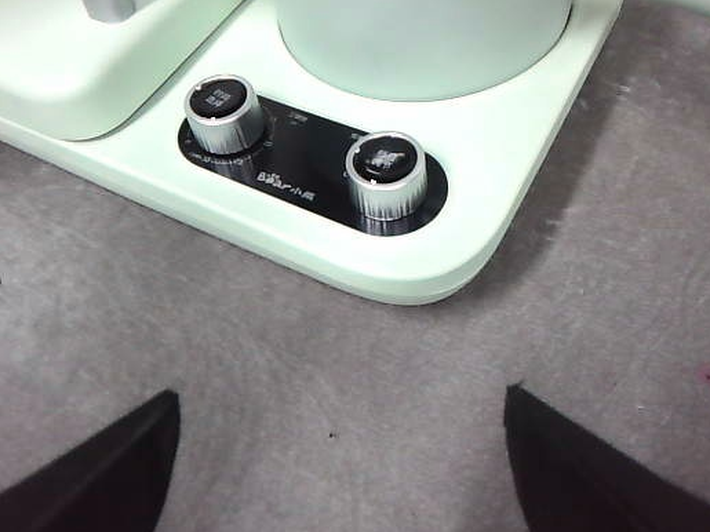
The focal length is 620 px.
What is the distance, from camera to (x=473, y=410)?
272 mm

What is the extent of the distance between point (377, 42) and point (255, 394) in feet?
0.55

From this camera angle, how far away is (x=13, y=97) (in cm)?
29.3

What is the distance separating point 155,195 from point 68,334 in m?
0.09

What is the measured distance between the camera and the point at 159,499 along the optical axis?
11.1 centimetres

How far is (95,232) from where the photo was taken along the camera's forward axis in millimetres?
345

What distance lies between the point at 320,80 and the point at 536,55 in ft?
0.34

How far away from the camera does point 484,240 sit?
254mm

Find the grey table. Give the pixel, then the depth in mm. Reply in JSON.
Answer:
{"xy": [303, 401], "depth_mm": 280}

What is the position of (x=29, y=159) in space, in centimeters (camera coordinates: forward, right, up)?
(38.2, -20.2, 6.6)

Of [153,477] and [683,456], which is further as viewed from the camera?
[683,456]

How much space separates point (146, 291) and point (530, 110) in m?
0.21

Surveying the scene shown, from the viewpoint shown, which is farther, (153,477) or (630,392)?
(630,392)

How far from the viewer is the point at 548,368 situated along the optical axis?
0.28m

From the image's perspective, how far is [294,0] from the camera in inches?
11.09

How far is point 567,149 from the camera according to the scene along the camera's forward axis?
34.5 cm

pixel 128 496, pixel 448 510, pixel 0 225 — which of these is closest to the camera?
pixel 128 496

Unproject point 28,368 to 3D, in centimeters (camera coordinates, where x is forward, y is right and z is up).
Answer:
(30.2, -16.0, -5.0)
